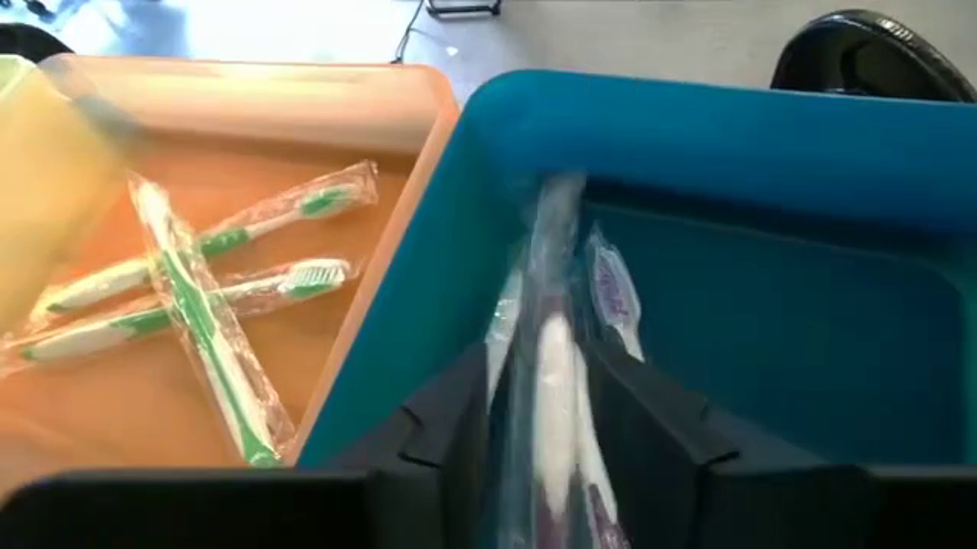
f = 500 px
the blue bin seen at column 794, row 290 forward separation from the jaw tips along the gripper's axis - 7.0 centimeters.
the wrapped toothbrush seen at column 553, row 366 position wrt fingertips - 0.8 centimeters right, 3.2 centimeters down and 4.8 centimeters forward.
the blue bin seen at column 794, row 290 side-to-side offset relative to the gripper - 9.7 centimeters right.
